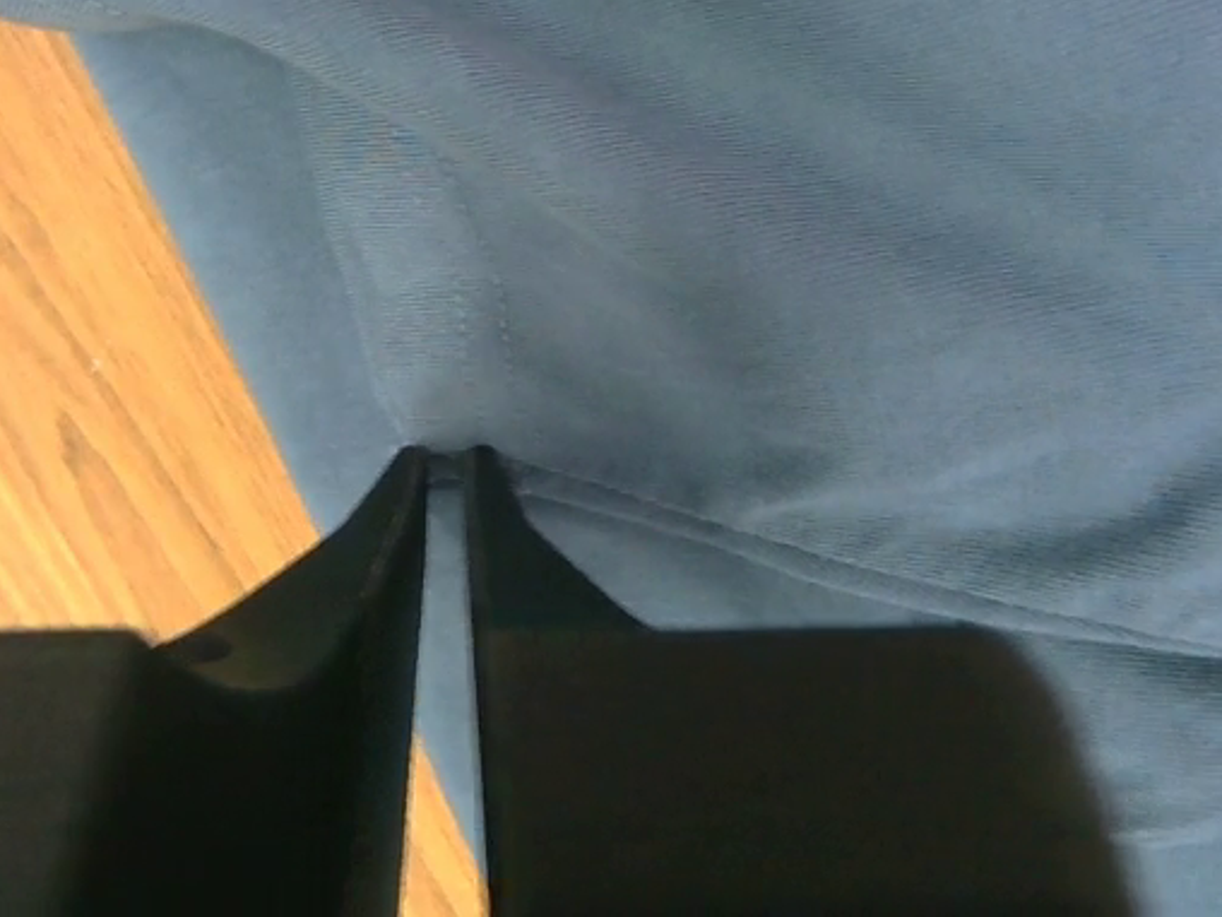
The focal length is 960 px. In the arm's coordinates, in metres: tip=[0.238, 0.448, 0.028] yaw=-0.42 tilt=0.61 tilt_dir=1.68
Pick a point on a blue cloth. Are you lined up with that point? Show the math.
Blue cloth: pixel (739, 145)
Going straight down, the gripper lands at: (450, 463)
Offset right in the image ≈ 0.041 m
Offset up in the image ≈ 0.052 m
Image right, in the arm's axes = (cos(yaw), sin(yaw)) = (cos(-0.42), sin(-0.42)) = (0.913, -0.408)
Image up, in the arm's axes = (-sin(yaw), cos(yaw)) = (0.408, 0.913)
Move = offset right × image right + offset up × image up = 0.041 × (0.913, -0.408) + 0.052 × (0.408, 0.913) = (0.059, 0.031) m
Goal = tip + move = (0.238, 0.448) + (0.059, 0.031) = (0.297, 0.479) m
Distance to move = √(0.059² + 0.031²) = 0.067 m
Lined up (within 0.02 m)? 0.067 ≥ 0.02, so no
